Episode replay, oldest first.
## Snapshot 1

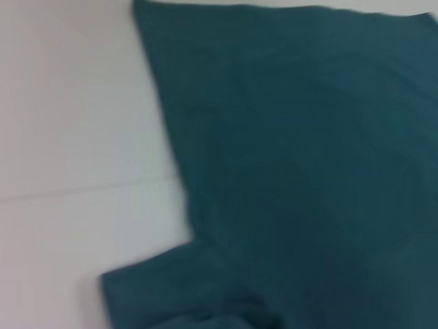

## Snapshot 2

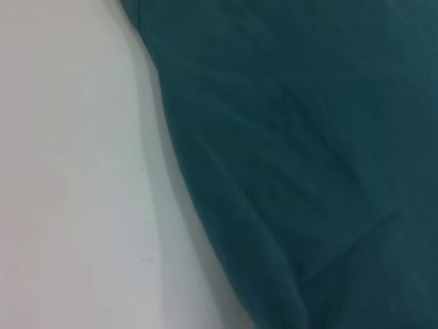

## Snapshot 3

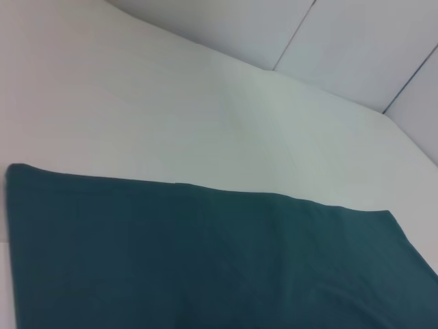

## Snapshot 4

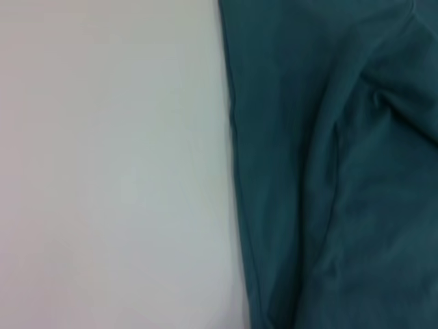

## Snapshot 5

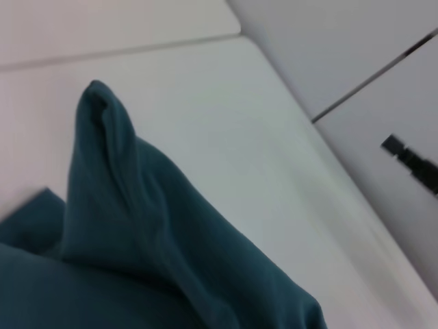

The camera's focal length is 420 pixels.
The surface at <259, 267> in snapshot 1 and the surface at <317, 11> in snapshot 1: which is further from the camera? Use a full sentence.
Between the surface at <259, 267> in snapshot 1 and the surface at <317, 11> in snapshot 1, the greater distance from the camera belongs to the surface at <317, 11> in snapshot 1.
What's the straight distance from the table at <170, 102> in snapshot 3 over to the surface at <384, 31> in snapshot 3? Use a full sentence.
The surface at <384, 31> in snapshot 3 lies at a distance from the table at <170, 102> in snapshot 3 of about 0.609 m.
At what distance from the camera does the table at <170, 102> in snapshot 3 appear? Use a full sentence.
The distance from the camera to the table at <170, 102> in snapshot 3 is 0.579 m.
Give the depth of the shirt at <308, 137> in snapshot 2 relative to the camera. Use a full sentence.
Along the camera's viewing axis, the shirt at <308, 137> in snapshot 2 is 0.269 m out.
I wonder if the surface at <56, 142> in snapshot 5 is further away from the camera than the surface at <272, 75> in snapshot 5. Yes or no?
no
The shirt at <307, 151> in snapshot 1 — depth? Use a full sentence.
The shirt at <307, 151> in snapshot 1 sits 0.420 m from the camera.
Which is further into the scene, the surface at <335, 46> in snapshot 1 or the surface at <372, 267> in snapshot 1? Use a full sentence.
Out of the surface at <335, 46> in snapshot 1 and the surface at <372, 267> in snapshot 1, the one further from the camera is the surface at <335, 46> in snapshot 1.
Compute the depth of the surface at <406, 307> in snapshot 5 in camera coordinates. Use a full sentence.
The surface at <406, 307> in snapshot 5 has a depth from the camera of 0.559 m.
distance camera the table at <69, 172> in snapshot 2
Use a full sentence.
The depth at the table at <69, 172> in snapshot 2 is 0.203 m.
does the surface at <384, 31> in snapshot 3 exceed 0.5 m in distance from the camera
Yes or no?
yes
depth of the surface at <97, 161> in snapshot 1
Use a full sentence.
The range from the camera to the surface at <97, 161> in snapshot 1 is 0.368 m.
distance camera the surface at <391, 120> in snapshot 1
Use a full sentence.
The distance between the lens and the surface at <391, 120> in snapshot 1 is 0.485 m.
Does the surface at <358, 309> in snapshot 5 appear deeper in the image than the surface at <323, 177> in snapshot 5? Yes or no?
no
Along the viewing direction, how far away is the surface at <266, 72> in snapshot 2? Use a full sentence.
The estimated depth of the surface at <266, 72> in snapshot 2 from the camera is 0.281 m.
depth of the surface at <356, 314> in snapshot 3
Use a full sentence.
Measured from the camera, the surface at <356, 314> in snapshot 3 is 0.415 m away.
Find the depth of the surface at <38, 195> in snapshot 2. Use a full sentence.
The estimated depth of the surface at <38, 195> in snapshot 2 from the camera is 0.193 m.
